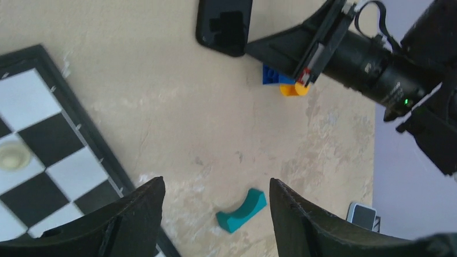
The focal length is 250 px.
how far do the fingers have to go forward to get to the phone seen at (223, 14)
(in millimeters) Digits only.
242
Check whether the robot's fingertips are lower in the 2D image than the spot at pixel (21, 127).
yes
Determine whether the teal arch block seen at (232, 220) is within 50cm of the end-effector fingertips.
yes
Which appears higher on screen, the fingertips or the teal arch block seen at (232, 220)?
the fingertips
